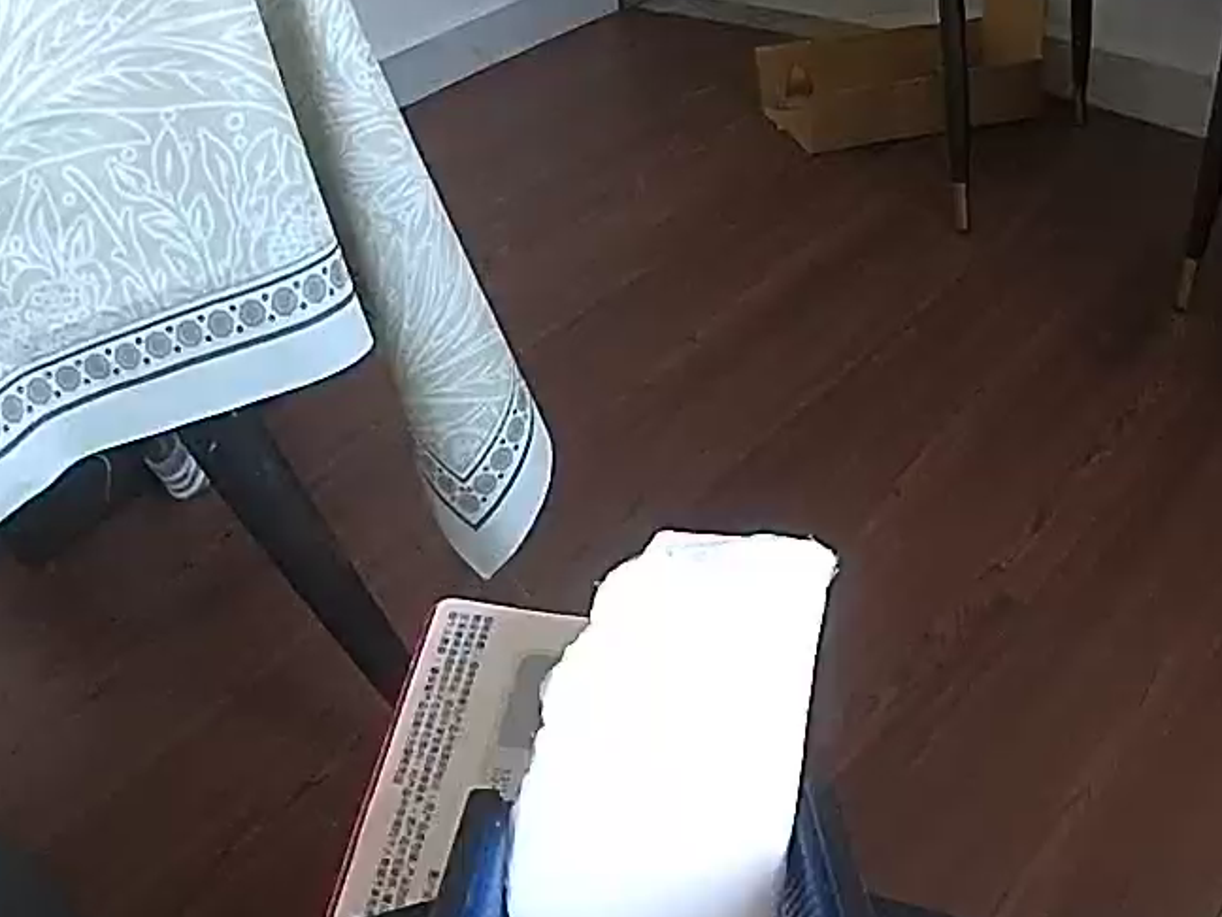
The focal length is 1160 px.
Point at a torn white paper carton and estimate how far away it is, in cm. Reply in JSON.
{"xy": [655, 806], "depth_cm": 10.8}
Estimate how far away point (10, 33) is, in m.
0.347
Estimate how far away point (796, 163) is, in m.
1.538
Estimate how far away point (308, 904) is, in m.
0.778
